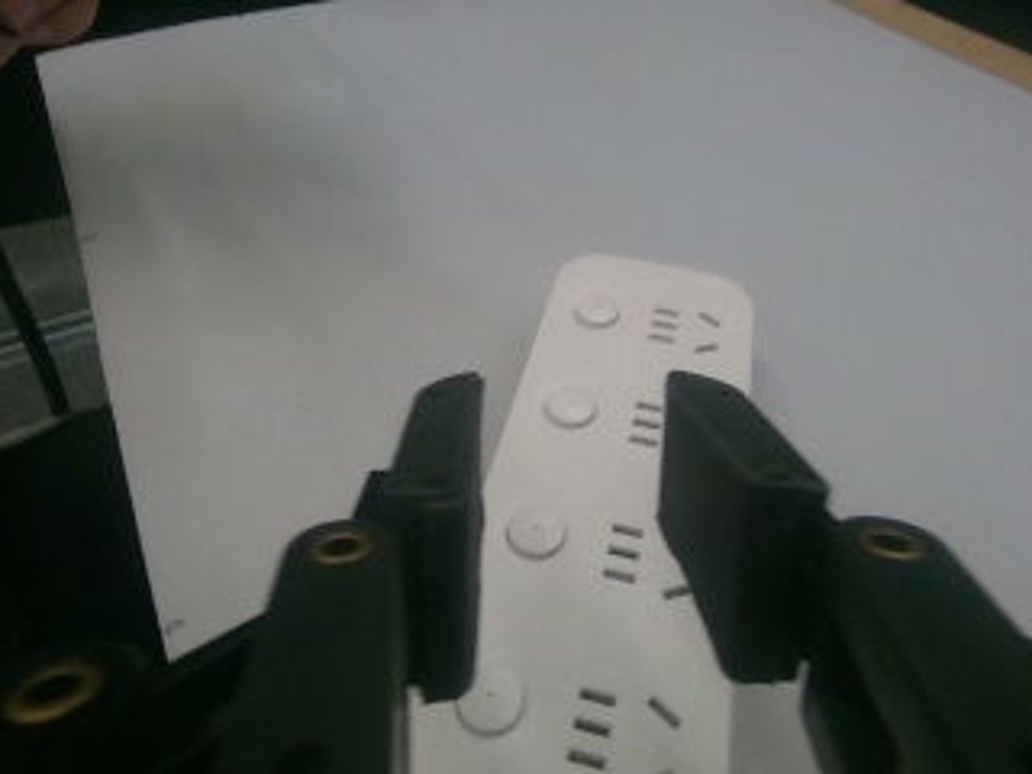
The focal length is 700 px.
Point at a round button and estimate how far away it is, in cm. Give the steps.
Pixel: (491, 701)
Edges: (474, 733), (512, 673)
Size in the image = √((512 - 474)² + (733 - 673)²) = 71 px
Actual size ≈ 1.4 cm
Distance = focal length × actual size / size in the image = 700 × 1.4 / 71 = 13.8 cm
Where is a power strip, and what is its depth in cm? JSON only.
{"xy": [601, 694], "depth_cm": 15.0}
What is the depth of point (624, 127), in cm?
38.0
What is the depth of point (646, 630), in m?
0.16
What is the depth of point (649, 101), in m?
0.40
